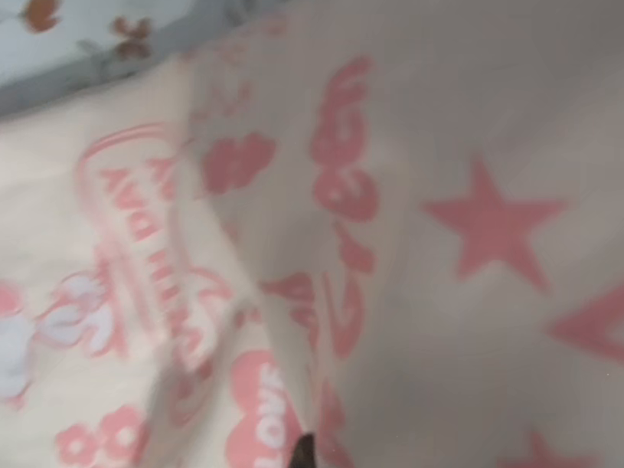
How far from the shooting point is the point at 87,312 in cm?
14.7

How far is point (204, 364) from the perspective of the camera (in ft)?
0.476

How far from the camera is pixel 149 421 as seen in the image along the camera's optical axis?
0.502 ft

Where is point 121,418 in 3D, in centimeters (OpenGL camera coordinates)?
(-5.3, -4.7, -15.4)

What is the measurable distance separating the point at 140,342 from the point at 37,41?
0.080 metres

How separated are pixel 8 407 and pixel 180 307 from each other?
2.32 inches

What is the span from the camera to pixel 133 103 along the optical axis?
0.134 m

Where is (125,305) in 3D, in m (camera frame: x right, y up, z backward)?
(-0.050, -0.017, -0.145)

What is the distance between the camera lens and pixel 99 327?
0.147m

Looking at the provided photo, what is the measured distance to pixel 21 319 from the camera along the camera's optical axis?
0.491 feet

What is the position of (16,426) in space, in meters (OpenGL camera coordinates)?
(-0.083, -0.050, -0.158)

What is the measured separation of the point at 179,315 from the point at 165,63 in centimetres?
6.2

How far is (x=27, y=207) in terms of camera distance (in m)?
0.143

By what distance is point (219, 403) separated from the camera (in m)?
0.145

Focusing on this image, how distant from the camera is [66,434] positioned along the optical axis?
0.157 meters
